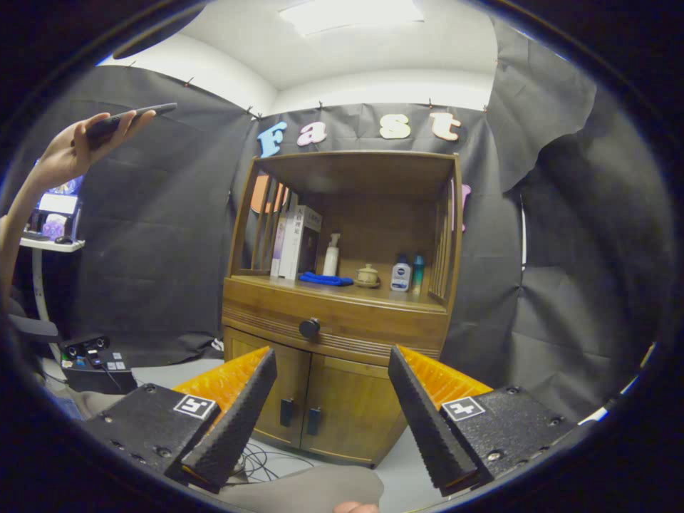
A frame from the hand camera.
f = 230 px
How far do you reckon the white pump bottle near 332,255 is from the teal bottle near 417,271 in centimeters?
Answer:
About 30.8 cm.
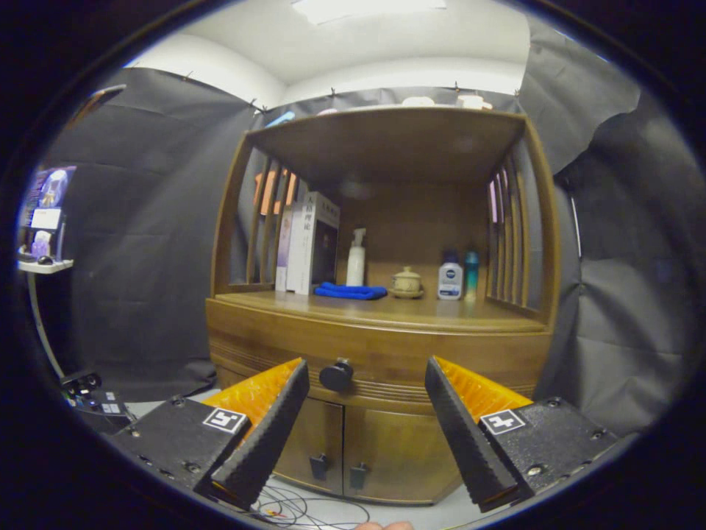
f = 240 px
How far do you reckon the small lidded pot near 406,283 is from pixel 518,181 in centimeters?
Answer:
About 36.9 cm.
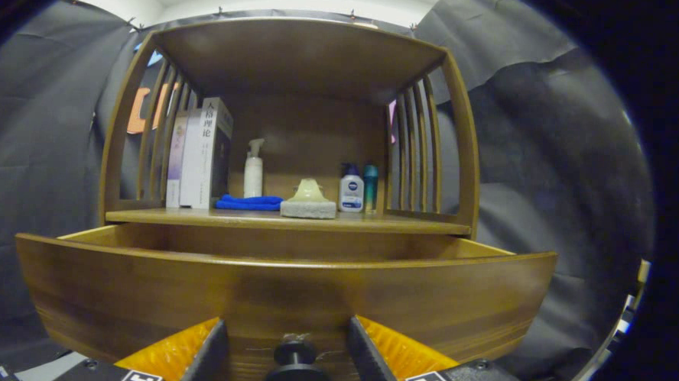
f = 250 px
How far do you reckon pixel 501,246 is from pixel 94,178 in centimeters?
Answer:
About 176.3 cm.
